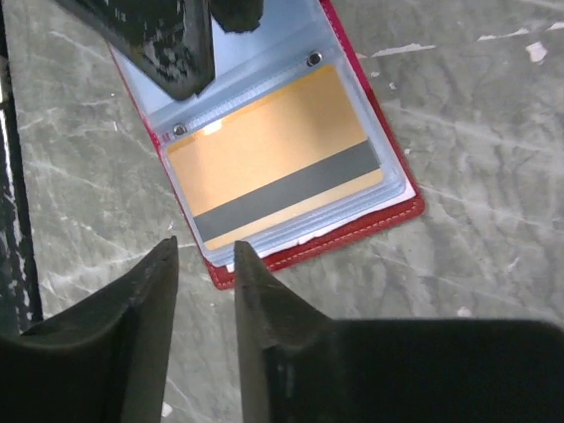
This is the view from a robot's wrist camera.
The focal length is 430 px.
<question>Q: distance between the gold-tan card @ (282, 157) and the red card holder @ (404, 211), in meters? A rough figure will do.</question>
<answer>0.06 meters</answer>
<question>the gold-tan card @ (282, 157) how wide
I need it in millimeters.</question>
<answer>54 millimeters</answer>
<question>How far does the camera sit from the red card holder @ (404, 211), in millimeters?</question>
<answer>184 millimeters</answer>
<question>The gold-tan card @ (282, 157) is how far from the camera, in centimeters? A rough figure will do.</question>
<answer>19 centimeters</answer>
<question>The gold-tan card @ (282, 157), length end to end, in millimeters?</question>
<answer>85 millimeters</answer>
